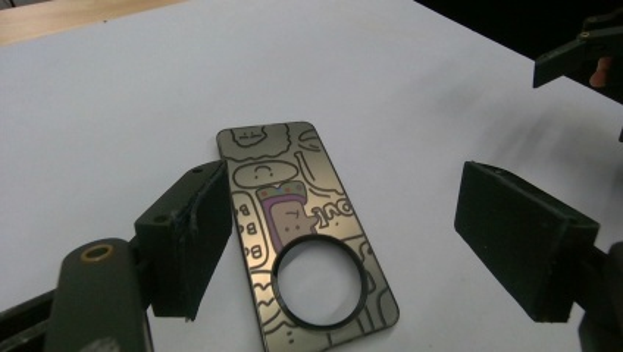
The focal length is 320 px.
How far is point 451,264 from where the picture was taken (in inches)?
8.63

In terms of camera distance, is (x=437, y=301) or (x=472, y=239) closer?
(x=472, y=239)

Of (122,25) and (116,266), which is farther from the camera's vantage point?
(122,25)

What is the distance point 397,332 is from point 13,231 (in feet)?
0.743

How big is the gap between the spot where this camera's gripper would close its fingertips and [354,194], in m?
0.132

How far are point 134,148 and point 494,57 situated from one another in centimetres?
43.7

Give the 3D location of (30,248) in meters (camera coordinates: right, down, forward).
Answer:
(-0.156, 0.040, 0.175)

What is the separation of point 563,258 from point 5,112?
1.064 feet

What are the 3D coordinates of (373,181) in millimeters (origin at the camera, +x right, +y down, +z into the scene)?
(49, 4, 253)

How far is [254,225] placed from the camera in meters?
0.196

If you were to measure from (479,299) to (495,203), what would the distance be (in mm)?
155

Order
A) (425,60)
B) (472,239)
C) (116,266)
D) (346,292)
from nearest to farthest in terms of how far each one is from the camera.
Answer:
(116,266)
(472,239)
(346,292)
(425,60)

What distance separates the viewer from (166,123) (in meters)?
0.250

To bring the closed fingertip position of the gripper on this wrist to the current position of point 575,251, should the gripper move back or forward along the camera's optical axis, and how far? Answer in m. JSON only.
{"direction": "back", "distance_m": 0.045}

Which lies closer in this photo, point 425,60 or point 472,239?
point 472,239

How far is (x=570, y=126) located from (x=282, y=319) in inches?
14.96

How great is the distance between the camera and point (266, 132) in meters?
0.248

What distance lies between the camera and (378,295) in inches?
7.25

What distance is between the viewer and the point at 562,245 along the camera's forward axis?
6.7 centimetres

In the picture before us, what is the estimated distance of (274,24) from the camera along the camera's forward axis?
373mm

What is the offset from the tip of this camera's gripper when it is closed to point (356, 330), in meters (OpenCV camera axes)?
(0.014, 0.081, 0.059)

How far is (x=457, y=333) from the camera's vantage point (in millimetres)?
190

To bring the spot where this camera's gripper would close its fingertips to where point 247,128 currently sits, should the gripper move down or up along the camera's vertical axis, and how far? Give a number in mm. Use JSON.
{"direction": "up", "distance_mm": 39}

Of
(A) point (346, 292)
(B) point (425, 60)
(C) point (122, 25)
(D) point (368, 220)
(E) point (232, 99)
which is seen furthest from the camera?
(B) point (425, 60)

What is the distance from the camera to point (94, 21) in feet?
1.111

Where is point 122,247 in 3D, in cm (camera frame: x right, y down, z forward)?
(-4.0, 1.5, 6.7)

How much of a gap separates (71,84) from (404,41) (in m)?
0.359
